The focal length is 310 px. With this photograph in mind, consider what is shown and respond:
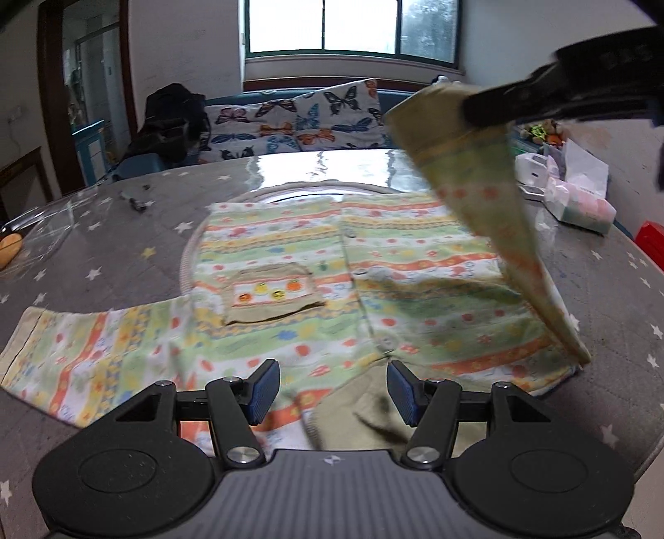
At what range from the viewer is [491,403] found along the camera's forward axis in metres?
0.082

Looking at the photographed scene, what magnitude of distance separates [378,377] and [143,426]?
0.471 feet

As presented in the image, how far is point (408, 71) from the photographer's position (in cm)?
230.7

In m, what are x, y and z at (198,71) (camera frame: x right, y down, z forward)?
(-0.922, -1.488, 1.524)

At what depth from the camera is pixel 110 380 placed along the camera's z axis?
0.558ft

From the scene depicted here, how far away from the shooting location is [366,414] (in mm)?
159

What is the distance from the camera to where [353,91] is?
1696mm

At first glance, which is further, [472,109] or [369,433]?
[369,433]

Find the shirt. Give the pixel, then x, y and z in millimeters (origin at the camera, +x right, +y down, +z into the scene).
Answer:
(290,265), at (-41, -24, 284)

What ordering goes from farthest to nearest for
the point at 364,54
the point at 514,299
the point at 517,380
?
the point at 364,54 > the point at 514,299 > the point at 517,380

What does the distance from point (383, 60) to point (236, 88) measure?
1.450 meters

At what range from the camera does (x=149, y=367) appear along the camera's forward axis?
0.182 meters

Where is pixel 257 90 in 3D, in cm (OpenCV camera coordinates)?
(-56.7, -148.7, 186.2)

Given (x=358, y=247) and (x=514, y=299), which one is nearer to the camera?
(x=514, y=299)

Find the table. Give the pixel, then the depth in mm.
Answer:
(124, 231), 347 mm

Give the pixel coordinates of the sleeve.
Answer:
(490, 199)

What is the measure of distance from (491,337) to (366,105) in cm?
199.3

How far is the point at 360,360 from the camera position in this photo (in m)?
0.190

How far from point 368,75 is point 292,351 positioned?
2895 mm

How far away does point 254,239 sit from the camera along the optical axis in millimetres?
329
